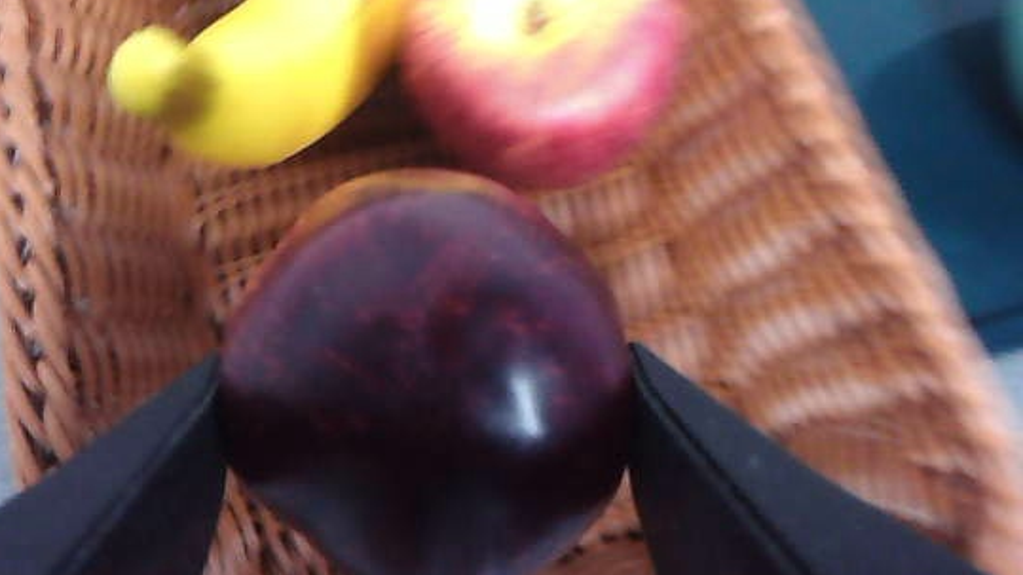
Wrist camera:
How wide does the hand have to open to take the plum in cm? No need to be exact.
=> 5 cm
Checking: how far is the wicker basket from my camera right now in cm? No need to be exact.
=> 19 cm
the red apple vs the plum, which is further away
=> The red apple
